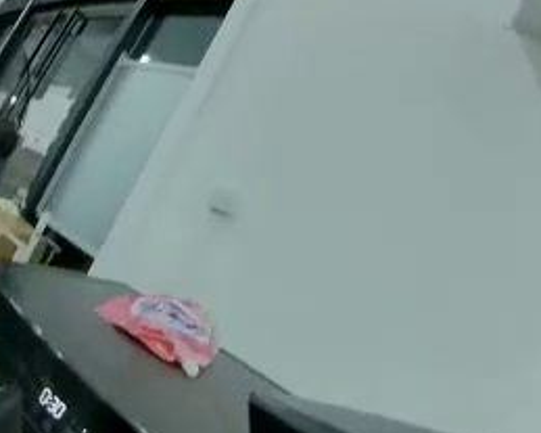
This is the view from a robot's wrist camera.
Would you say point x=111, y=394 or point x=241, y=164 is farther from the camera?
Point x=241, y=164

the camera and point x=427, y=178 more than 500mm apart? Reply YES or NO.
YES

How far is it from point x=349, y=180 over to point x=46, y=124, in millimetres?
About 2015mm

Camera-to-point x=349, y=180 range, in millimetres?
About 1089mm

